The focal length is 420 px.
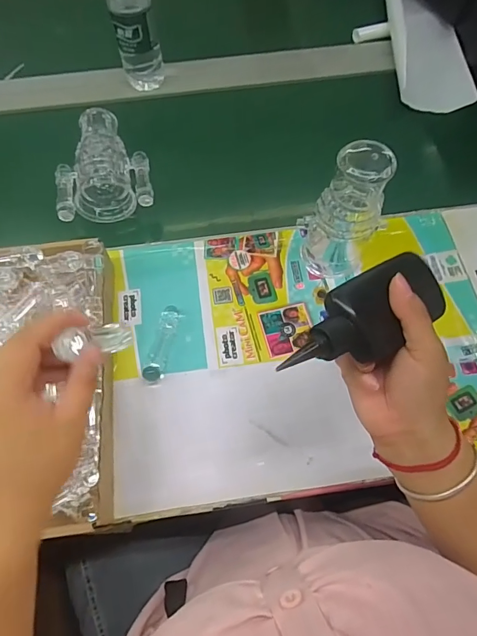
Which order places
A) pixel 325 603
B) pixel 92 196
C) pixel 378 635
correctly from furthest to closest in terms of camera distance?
pixel 92 196, pixel 325 603, pixel 378 635

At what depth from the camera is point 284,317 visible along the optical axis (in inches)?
20.38

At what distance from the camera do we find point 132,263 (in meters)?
0.55

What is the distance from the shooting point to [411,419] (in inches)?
11.37

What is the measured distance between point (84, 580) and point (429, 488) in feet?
1.40

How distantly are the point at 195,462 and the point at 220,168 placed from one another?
0.45 m

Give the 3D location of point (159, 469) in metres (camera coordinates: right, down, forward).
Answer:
(-0.090, 0.171, 0.471)

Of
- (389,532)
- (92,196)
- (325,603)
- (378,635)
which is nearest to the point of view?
(378,635)

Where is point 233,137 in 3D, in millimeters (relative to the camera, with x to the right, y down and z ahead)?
(-9, -287, 661)

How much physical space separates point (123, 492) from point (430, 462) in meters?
0.32

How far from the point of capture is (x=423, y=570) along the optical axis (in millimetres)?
275

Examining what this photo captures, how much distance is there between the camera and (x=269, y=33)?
110.2 cm

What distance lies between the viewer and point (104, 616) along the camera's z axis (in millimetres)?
484

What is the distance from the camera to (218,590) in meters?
0.29

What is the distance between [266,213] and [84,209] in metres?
0.25

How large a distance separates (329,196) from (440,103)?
16.52 inches

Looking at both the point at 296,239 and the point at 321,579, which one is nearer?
the point at 321,579

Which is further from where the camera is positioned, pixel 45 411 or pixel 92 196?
pixel 92 196

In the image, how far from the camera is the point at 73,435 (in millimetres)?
264

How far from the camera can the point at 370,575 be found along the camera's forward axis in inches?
10.48

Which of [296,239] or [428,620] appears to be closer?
[428,620]

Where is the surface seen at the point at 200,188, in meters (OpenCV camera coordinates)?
(-0.063, -0.213, 0.682)

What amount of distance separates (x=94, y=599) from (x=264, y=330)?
1.238ft
